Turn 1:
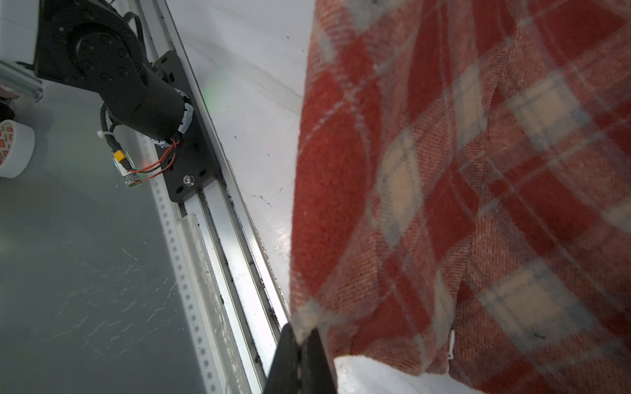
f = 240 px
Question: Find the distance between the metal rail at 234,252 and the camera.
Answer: 24.5 centimeters

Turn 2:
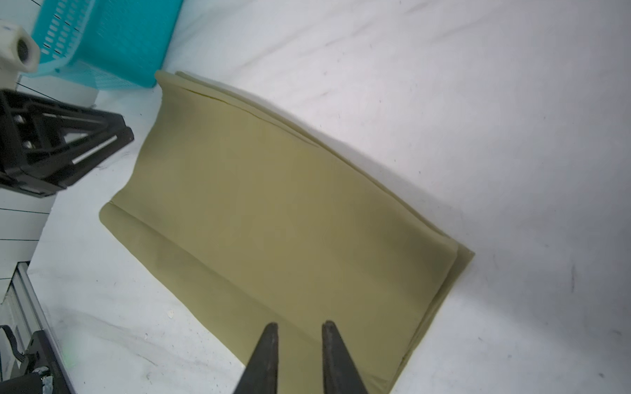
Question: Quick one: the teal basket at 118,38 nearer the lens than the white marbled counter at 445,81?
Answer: no

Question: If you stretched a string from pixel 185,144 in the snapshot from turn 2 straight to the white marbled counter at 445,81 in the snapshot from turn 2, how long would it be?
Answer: 30.7 centimeters

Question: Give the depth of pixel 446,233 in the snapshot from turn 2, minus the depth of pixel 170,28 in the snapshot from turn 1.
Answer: -16.9 centimeters

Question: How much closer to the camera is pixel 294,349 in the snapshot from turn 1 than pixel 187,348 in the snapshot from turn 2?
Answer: 16.5 centimeters

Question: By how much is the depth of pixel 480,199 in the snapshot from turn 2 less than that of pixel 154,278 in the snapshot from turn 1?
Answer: 8.8 centimeters

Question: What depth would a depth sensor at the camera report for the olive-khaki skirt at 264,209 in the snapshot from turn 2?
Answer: 24.1 centimeters

